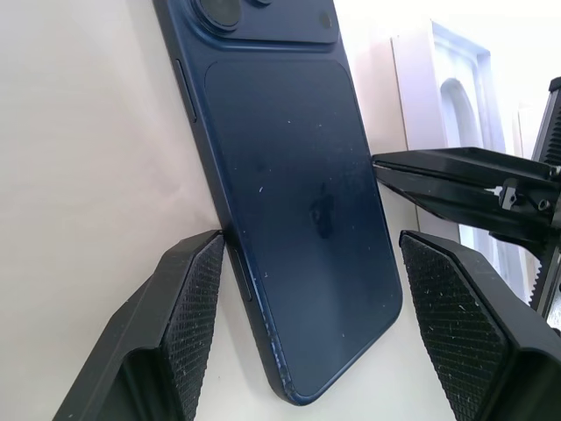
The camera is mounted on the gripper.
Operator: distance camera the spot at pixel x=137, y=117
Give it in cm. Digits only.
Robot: 8.9
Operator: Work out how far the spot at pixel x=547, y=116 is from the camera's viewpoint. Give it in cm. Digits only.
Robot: 15.3
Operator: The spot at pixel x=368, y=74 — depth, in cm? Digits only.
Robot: 16.4
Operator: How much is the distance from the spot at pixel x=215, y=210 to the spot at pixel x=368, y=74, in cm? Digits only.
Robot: 11.0
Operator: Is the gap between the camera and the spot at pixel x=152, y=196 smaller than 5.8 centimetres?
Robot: Nope.
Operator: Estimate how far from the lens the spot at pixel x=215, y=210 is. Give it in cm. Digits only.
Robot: 10.2
